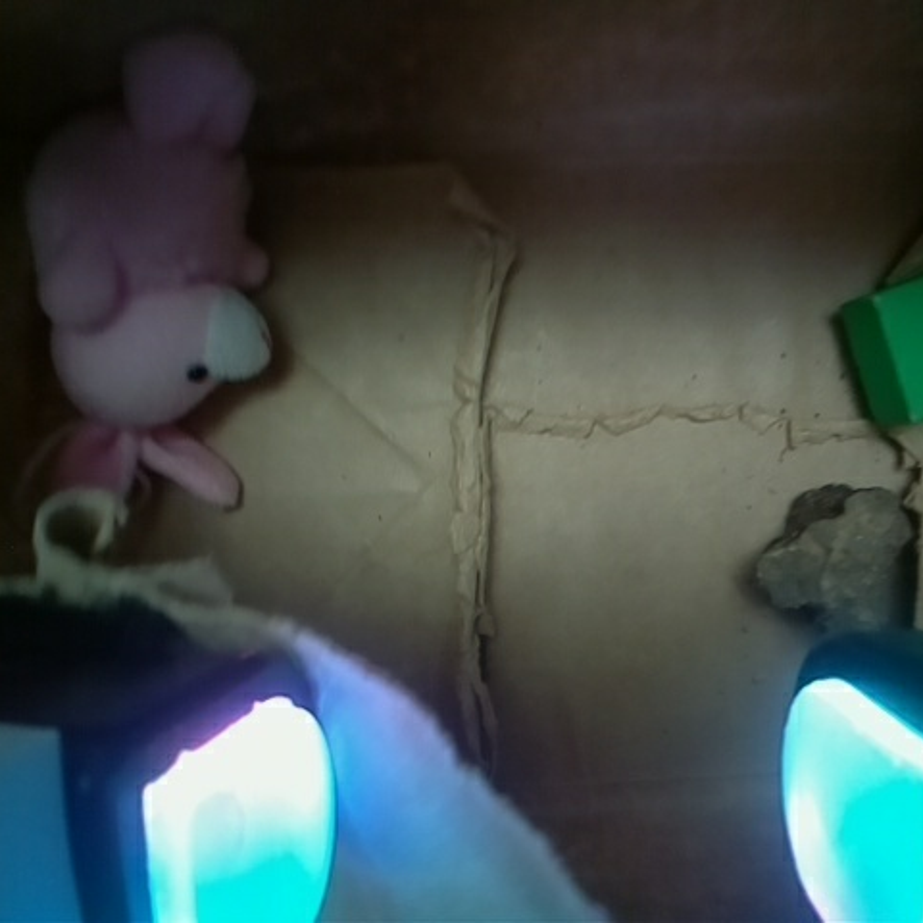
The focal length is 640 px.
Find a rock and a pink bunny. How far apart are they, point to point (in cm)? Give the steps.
Rock: pixel (839, 568), depth ≈ 15.5 cm
Pink bunny: pixel (147, 258), depth ≈ 14.2 cm
Gap in the image plane ≈ 18.1 cm
Depth gap = 15.5 − 14.2 = 1.3 cm
Total distance = √(gap in the image plane² + depth gap²) = √(18.1² + 1.3²) = 18.1 cm
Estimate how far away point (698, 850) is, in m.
0.164
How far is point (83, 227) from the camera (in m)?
0.135
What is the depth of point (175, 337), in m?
0.147
